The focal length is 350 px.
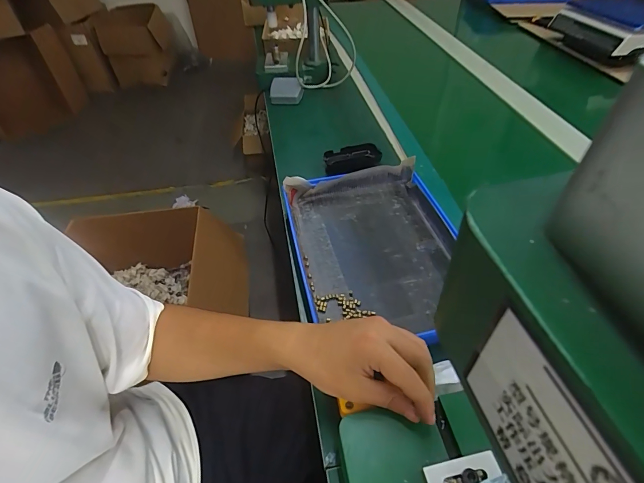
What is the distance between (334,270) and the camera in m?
0.506

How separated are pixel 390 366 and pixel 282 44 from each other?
0.983 meters

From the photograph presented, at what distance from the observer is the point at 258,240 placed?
1582 mm

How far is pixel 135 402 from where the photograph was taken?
0.474m

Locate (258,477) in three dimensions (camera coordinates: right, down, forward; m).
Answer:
(-0.093, 0.348, 0.511)

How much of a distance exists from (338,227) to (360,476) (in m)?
0.360

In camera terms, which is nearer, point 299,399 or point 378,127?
point 299,399

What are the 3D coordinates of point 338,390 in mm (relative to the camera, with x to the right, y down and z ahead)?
(15, 132, 308)

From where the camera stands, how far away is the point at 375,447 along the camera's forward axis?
0.967 feet

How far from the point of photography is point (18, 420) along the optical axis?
0.227 meters

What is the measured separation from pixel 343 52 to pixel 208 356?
1.048 m

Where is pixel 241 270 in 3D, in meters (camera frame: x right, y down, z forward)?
(-0.300, 0.108, 1.305)

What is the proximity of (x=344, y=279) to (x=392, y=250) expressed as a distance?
94 millimetres

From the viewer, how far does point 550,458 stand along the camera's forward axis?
6.2cm

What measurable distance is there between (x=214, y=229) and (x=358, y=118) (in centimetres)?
67.8

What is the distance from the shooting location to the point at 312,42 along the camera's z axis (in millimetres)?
934

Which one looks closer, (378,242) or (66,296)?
(66,296)

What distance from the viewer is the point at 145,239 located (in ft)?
4.285

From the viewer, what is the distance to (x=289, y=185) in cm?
59.3

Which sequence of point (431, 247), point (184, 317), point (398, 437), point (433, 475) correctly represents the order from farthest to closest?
point (431, 247), point (184, 317), point (398, 437), point (433, 475)

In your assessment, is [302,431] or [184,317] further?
[302,431]

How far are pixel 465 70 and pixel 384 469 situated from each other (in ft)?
4.325

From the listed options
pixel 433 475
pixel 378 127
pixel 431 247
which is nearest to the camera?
pixel 433 475
